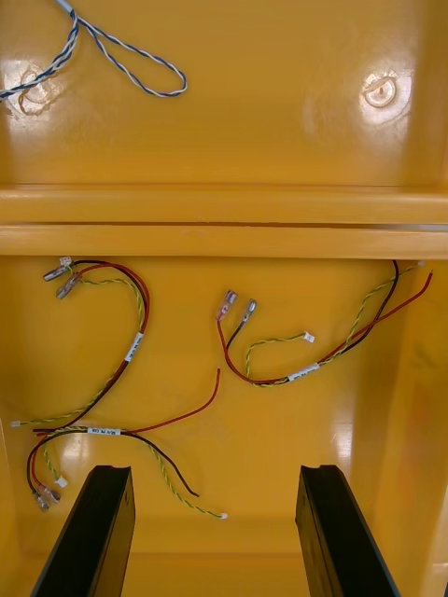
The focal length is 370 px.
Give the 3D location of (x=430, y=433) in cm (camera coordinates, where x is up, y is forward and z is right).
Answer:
(-8.9, 23.9, 14.1)

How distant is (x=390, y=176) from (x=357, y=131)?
3.6 cm

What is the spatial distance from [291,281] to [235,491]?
179mm

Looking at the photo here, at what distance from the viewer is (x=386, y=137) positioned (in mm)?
230

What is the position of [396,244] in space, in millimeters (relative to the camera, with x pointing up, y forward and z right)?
(27, 183, 90)

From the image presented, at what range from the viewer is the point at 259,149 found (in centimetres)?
23.0

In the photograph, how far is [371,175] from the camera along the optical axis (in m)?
0.236

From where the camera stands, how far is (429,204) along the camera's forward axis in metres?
0.179

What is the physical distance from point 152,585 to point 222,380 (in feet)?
0.599

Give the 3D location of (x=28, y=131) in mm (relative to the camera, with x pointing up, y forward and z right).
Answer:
(102, 224, -115)

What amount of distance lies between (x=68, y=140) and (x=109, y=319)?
118 millimetres

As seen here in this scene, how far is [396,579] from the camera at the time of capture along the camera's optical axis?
10.85 inches

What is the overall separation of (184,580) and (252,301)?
0.239 meters

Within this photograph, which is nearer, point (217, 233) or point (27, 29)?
point (217, 233)

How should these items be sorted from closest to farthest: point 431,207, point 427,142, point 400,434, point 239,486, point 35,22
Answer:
point 431,207 < point 35,22 < point 427,142 < point 400,434 < point 239,486

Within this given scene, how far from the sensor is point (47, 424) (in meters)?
0.279

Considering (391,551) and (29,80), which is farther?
(391,551)

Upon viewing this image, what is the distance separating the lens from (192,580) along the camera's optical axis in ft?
0.976

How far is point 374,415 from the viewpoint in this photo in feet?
0.933

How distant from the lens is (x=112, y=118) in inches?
8.78

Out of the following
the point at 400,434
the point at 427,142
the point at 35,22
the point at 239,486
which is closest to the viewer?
the point at 35,22

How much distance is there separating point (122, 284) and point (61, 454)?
148 mm
